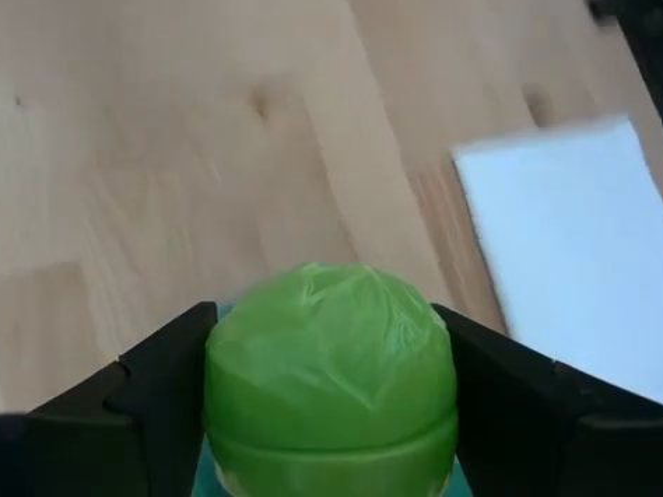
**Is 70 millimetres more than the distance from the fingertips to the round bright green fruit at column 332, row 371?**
Yep

